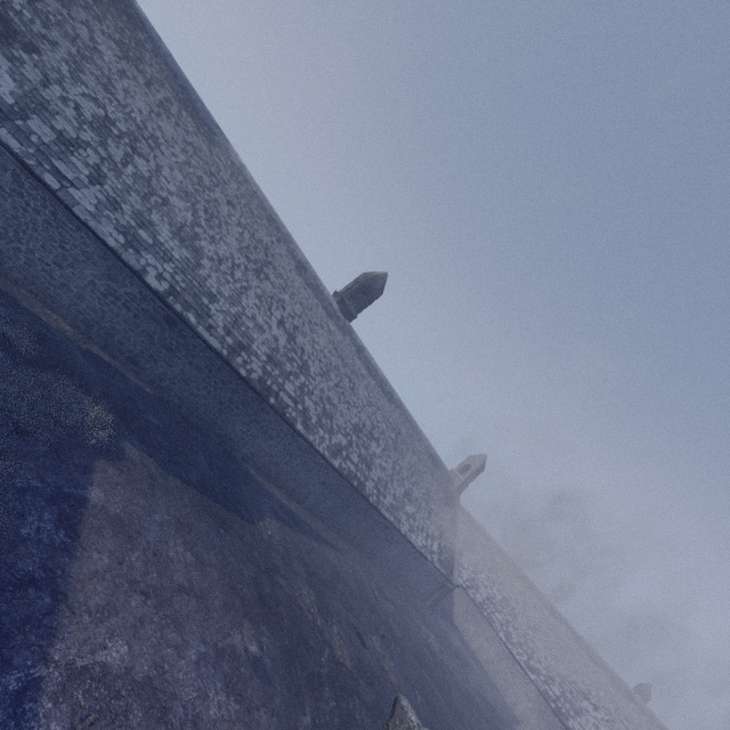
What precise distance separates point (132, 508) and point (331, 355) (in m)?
14.4

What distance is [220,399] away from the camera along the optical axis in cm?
1577

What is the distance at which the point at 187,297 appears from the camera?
45.9ft

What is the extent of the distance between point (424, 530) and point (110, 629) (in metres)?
25.4

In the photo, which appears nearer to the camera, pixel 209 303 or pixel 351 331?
pixel 209 303

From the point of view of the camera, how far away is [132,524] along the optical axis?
8.42 meters

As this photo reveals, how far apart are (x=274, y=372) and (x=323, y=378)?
4.05 metres

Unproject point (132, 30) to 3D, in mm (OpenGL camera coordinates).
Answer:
(-8973, 12941, -14109)

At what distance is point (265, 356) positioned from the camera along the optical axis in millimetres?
16969

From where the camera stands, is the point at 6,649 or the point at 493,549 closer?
the point at 6,649

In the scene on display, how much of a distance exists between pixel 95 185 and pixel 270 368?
9.11 metres

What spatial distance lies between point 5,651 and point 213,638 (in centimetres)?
422

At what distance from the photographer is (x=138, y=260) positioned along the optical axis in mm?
12555

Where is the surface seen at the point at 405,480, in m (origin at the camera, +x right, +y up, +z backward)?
(3.01, -8.61, -27.16)

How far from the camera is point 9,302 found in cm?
1034

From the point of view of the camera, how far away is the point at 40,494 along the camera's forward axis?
6.91 m

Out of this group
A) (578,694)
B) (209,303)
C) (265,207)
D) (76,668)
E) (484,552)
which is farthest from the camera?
(484,552)

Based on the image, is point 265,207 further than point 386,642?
Yes

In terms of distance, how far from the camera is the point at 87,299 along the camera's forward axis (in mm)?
12273

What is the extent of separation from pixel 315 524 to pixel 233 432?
7556 millimetres

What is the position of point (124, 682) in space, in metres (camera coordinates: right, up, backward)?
(-3.84, -5.09, -5.84)

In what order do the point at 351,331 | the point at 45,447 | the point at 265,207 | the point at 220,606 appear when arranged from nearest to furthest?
the point at 45,447
the point at 220,606
the point at 265,207
the point at 351,331

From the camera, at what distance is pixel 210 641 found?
7.95 m
